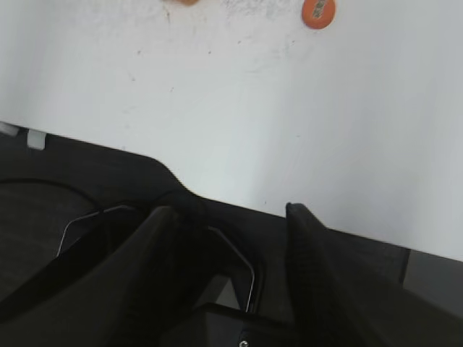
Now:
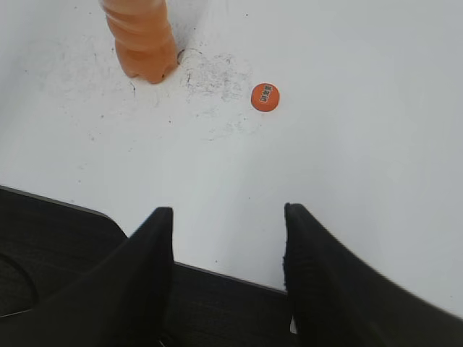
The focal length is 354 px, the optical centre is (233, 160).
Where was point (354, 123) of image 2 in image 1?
[427, 37]
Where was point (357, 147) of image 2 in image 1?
[429, 68]
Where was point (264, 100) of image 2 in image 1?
[317, 16]
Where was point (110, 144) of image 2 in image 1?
[151, 83]
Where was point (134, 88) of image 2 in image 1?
[167, 13]
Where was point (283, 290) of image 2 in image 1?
[334, 229]
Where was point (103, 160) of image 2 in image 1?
[147, 101]
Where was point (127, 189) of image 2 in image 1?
[174, 131]
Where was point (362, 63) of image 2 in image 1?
out of view
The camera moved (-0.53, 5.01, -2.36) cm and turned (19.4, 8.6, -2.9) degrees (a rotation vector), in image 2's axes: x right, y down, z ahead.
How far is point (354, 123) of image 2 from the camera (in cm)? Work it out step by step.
Same point in image 1: (427, 37)
Lens distortion: small
With the camera's turn undone = (427, 37) rotated by (-19.4, -8.6, 2.9) degrees = (357, 173)
Shift in y = 173 - 123 = 50 px
Pixels from centre = 173 - 160 = 13 px
Depth = (focal length · move down - pixels from centre · move ahead) / shift = (354 · 5.01 - 13 · (-2.36)) / 50 = (1773.54 - (-30.68)) / 50 = 1804.22 / 50 = 36.1 cm
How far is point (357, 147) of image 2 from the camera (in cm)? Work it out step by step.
Same point in image 1: (429, 68)
Lens distortion: small
With the camera's turn undone = (429, 68) rotated by (-19.4, -8.6, 2.9) degrees = (362, 200)
Shift in y = 200 - 147 = 53 px
Pixels from centre = 200 - 160 = 40 px
Depth = (focal length · move down - pixels from centre · move ahead) / shift = (354 · 5.01 - 40 · (-2.36)) / 53 = (1773.54 - (-94.4)) / 53 = 1867.94 / 53 = 35.2 cm
